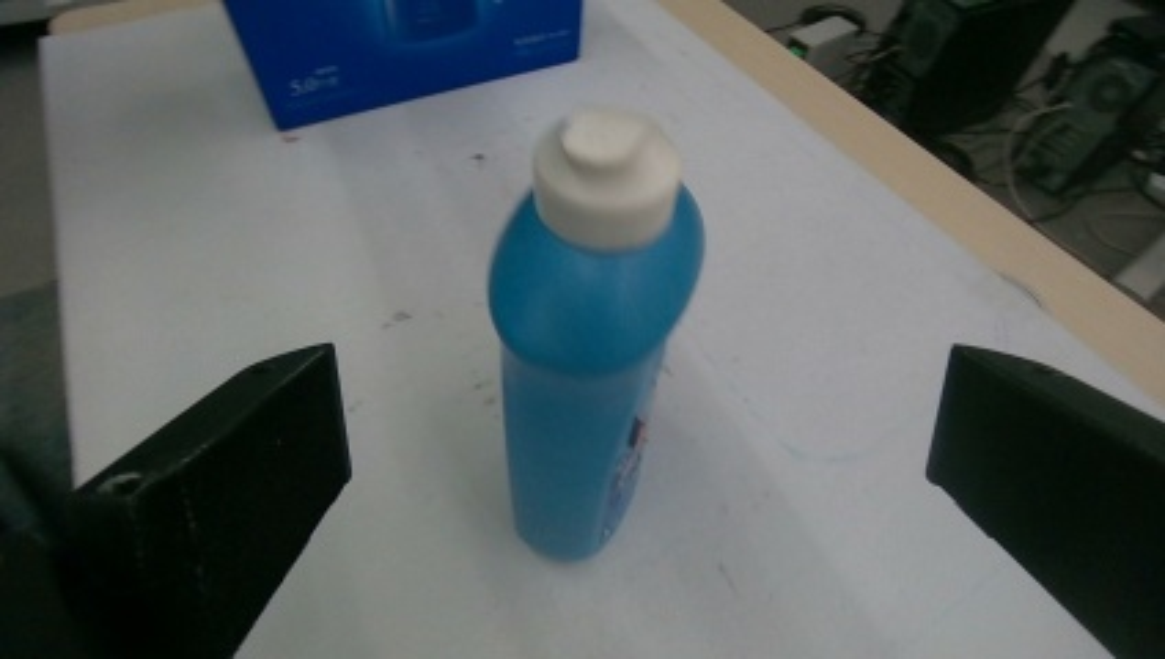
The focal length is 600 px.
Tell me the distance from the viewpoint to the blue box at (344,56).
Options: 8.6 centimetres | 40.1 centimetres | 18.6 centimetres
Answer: 40.1 centimetres
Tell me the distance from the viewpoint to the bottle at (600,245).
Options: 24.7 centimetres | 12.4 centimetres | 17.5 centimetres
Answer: 12.4 centimetres
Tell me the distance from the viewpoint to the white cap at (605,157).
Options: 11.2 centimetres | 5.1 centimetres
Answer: 11.2 centimetres
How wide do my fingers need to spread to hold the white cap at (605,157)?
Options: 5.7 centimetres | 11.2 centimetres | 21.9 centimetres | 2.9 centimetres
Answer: 2.9 centimetres
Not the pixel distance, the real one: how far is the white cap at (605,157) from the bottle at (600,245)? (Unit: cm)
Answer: 1.9 centimetres
